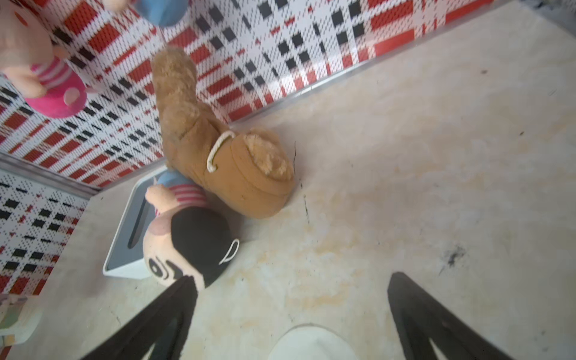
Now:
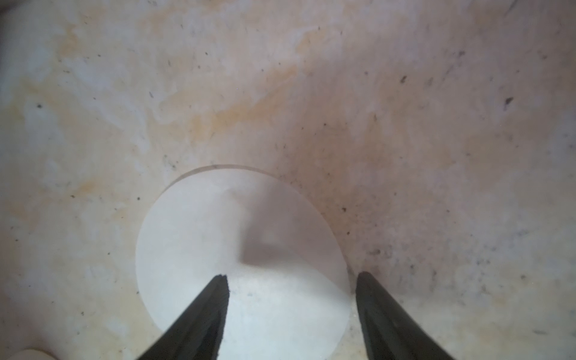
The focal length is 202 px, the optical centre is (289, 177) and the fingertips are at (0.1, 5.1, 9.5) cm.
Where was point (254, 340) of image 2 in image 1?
out of view
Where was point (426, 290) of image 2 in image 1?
out of view
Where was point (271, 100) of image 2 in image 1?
[339, 295]
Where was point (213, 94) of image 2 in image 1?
[315, 288]
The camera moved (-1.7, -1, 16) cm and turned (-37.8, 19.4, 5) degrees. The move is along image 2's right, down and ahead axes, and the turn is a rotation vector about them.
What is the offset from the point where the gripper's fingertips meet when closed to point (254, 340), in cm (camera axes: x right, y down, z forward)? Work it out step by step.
Match in image 1: out of view, so can't triangulate
Depth ≈ 11.9 cm
Right of the camera ≈ -2.1 cm
Down from the camera ≈ 9.0 cm
Offset = (right, down, depth) − fingertips = (-2.1, 9.0, 11.9) − (0.1, 5.1, 9.5) = (-2.2, 3.9, 2.4) cm
Between the fingers? no
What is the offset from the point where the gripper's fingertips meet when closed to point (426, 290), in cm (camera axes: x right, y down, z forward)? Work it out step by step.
Match in image 1: out of view, so can't triangulate
Depth ≈ 10.0 cm
Right of the camera ≈ 6.7 cm
Down from the camera ≈ 5.2 cm
Offset = (right, down, depth) − fingertips = (6.7, 5.2, 10.0) − (0.1, 5.1, 9.5) = (6.6, 0.1, 0.5) cm
Between the fingers? no
